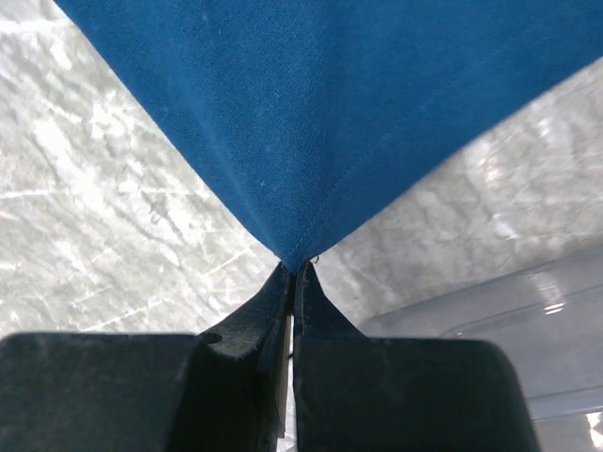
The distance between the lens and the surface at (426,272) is 7.5 inches.
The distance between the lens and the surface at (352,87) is 5.9 inches.
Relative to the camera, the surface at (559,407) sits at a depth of 9.1 inches.
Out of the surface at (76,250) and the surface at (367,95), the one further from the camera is the surface at (76,250).
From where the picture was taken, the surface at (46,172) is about 7.3 inches away.
